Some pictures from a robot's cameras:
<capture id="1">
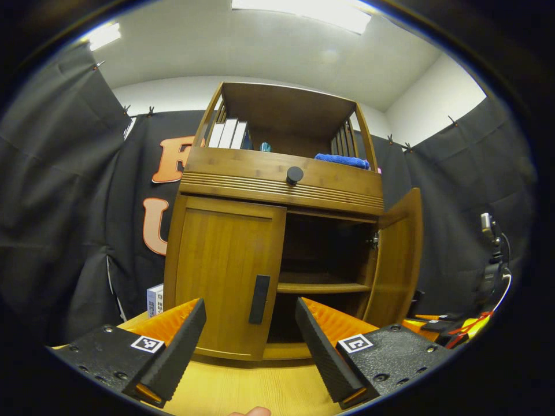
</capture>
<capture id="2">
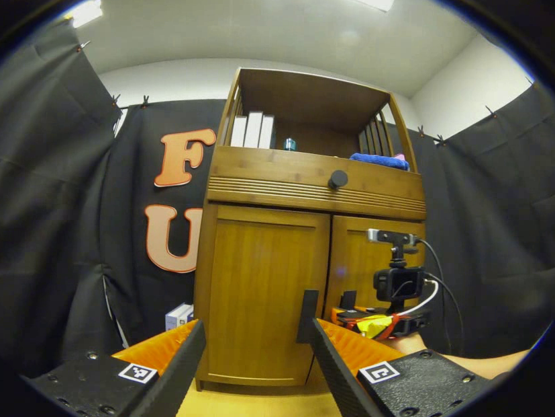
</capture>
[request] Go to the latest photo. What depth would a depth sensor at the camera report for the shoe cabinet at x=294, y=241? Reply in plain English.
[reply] The distance between the lens and the shoe cabinet at x=294, y=241 is 17 inches.
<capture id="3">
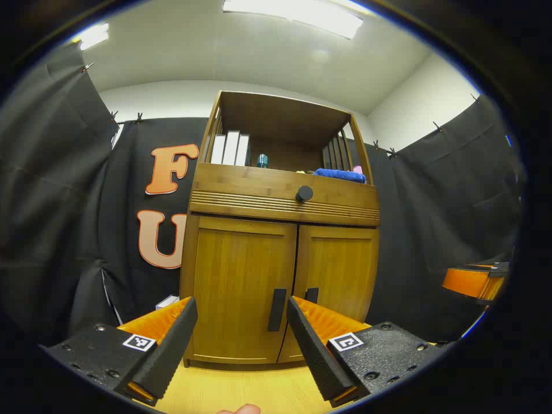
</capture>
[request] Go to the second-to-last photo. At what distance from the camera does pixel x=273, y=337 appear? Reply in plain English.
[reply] The range from the camera to pixel x=273, y=337 is 15 inches.
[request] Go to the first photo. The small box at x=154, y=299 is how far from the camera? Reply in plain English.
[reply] Along the camera's viewing axis, the small box at x=154, y=299 is 17 inches out.
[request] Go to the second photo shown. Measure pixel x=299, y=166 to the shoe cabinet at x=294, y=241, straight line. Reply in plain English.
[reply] The estimated distance from the shoe cabinet at x=294, y=241 to pixel x=299, y=166 is 8 inches.
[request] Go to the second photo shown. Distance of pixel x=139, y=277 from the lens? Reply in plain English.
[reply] As far as I can tell, pixel x=139, y=277 is 32 inches from the camera.
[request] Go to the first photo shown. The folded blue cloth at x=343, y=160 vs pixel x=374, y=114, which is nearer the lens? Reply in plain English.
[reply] Of the folded blue cloth at x=343, y=160 and pixel x=374, y=114, the camera is closer to the folded blue cloth at x=343, y=160.
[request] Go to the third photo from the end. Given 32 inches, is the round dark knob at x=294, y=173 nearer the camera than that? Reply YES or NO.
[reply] YES
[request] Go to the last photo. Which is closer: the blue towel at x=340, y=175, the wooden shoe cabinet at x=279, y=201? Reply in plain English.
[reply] Checking the blue towel at x=340, y=175 against the wooden shoe cabinet at x=279, y=201, the one with less depth is the wooden shoe cabinet.
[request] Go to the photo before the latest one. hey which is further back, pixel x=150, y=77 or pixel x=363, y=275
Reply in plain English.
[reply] Ranking pixel x=150, y=77 and pixel x=363, y=275 by depth, the farther comes out as pixel x=150, y=77.
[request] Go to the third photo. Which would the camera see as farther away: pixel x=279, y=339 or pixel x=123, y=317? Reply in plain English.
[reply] Measured from the camera, the farther of pixel x=279, y=339 and pixel x=123, y=317 is pixel x=123, y=317.
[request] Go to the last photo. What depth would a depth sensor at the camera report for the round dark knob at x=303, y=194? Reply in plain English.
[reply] The round dark knob at x=303, y=194 lies at roughly 18 inches from the camera.
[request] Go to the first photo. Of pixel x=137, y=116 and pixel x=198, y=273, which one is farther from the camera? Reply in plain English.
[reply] Comparing pixel x=137, y=116 and pixel x=198, y=273, the more distant object is pixel x=137, y=116.
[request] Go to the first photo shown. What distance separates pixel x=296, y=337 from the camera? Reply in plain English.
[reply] The distance between the lens and pixel x=296, y=337 is 21 inches.
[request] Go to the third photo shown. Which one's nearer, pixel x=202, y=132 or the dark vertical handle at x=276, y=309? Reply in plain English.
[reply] In the depth comparison of pixel x=202, y=132 and the dark vertical handle at x=276, y=309, the closer one is the dark vertical handle at x=276, y=309.
